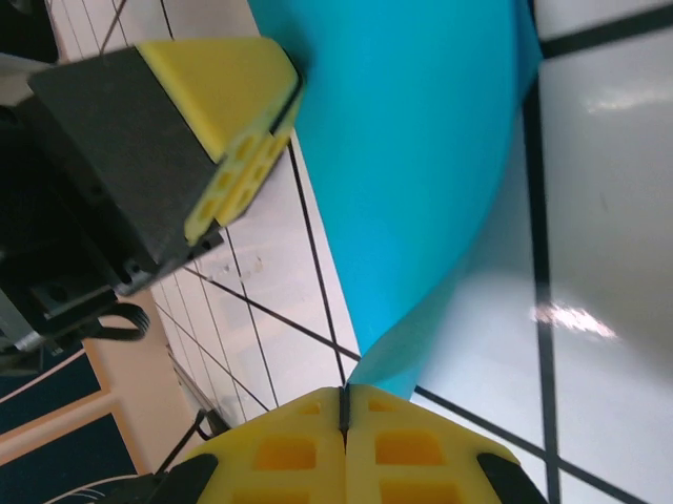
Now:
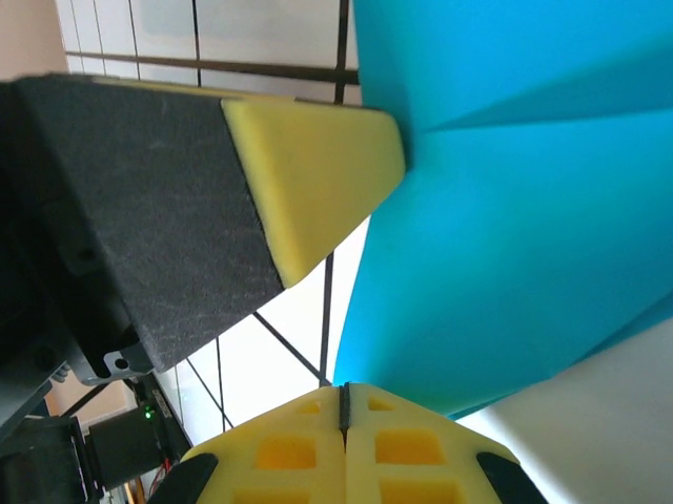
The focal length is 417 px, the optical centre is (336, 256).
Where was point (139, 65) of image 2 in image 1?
hidden
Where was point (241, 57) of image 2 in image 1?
hidden
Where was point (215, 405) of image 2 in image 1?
hidden
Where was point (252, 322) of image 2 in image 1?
[282, 327]
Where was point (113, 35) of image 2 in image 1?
hidden
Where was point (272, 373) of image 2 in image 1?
[305, 363]
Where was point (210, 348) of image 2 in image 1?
[261, 369]
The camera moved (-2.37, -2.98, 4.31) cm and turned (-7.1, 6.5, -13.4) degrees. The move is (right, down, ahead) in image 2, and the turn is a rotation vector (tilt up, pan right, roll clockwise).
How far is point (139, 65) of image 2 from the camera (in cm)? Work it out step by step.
In image 1: hidden, so can't triangulate
Estimated depth ≈ 24.8 cm
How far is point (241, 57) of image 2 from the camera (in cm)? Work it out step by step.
In image 1: hidden, so can't triangulate
Estimated depth ≈ 14.7 cm
